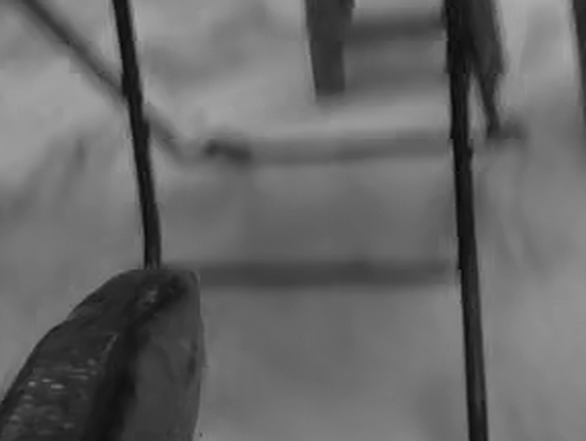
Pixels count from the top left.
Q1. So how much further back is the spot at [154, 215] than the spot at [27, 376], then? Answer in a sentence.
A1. With the spot at [27, 376] set to zero depth, the spot at [154, 215] sits at 96.2 cm.

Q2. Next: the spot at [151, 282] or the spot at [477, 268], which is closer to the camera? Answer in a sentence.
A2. Checking the spot at [151, 282] against the spot at [477, 268], the one with less depth is the spot at [151, 282].

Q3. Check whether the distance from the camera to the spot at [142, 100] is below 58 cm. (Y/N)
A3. N

